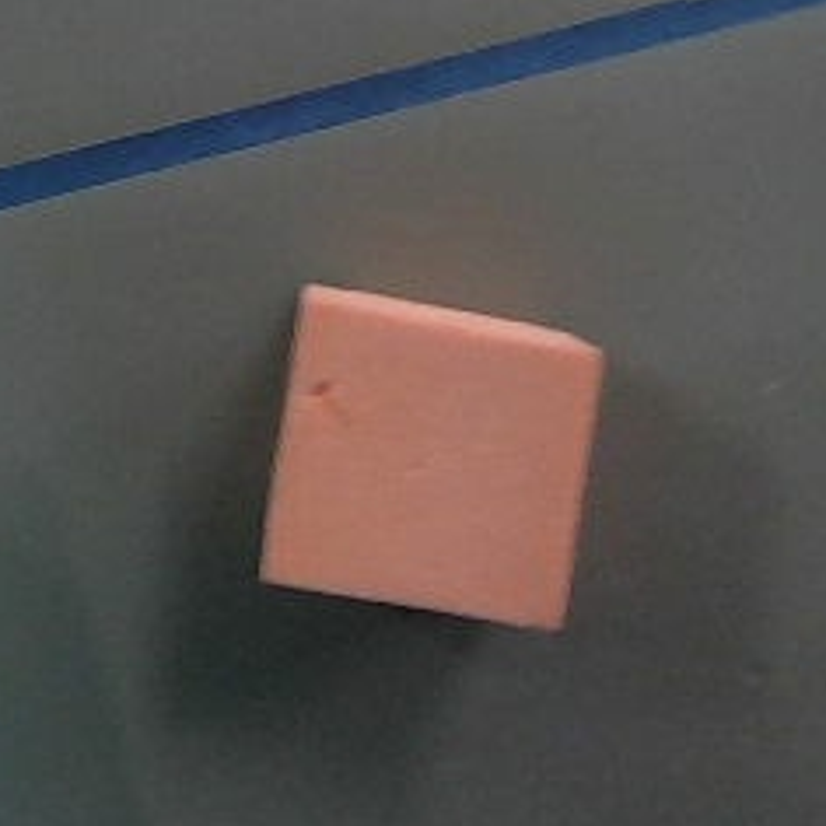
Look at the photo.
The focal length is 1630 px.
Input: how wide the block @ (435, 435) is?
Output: About 6.2 cm.
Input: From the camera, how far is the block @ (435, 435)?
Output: Approximately 33.2 cm.
